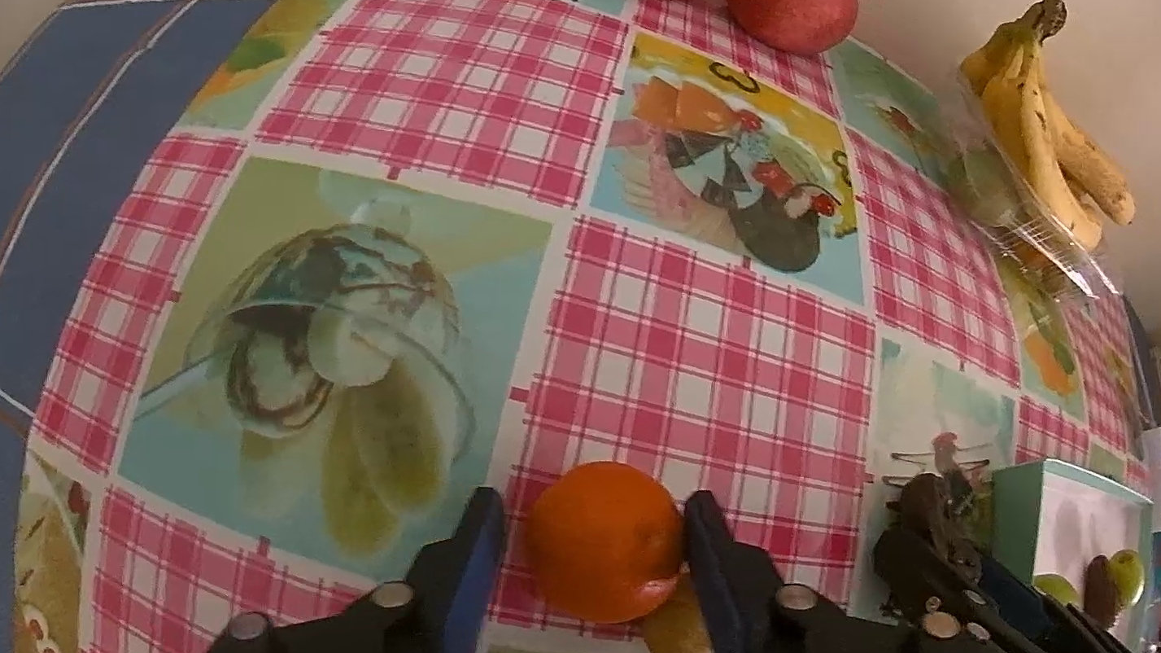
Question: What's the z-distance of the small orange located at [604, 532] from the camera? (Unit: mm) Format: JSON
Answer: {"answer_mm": 104}

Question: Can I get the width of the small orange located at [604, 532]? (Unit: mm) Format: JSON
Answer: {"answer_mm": 36}

